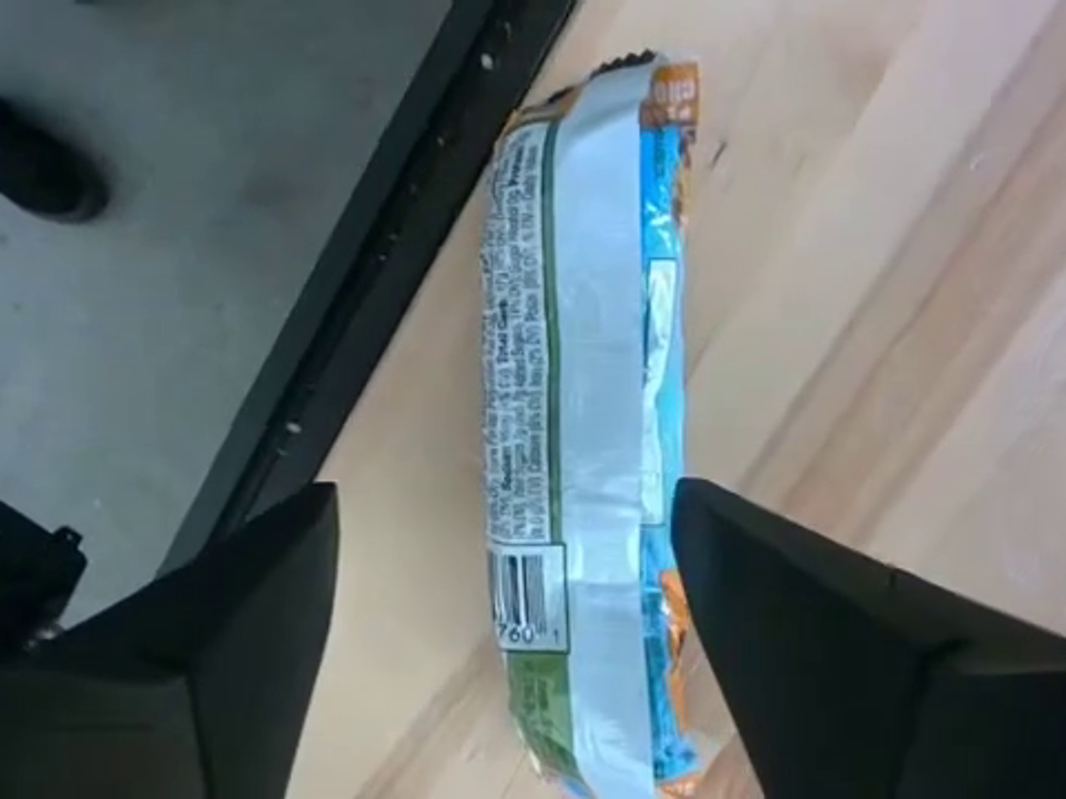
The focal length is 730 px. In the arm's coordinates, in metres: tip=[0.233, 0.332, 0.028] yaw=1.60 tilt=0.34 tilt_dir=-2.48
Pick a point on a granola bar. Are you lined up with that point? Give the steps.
Granola bar: pixel (587, 422)
Spot straight below the gripper: (533, 502)
Offset right in the image ≈ 0.009 m
Offset up in the image ≈ 0.014 m
Image right, in the arm's axes = (cos(yaw), sin(yaw)) = (cos(1.60), sin(1.60)) = (-0.029, 1.000)
Image up, in the arm's axes = (-sin(yaw), cos(yaw)) = (-1.000, -0.029)
Move = offset right * image right + offset up * image up = 0.009 * (-0.029, 1.000) + 0.014 * (-1.000, -0.029) = (-0.014, 0.009) m
Goal = tip + move = (0.233, 0.332) + (-0.014, 0.009) = (0.219, 0.341) m
Length of the move = sqrt((-0.014)^2 + 0.009^2) = 0.017 m
Lined up (within 0.02 m)? 0.017 < 0.02, so yes
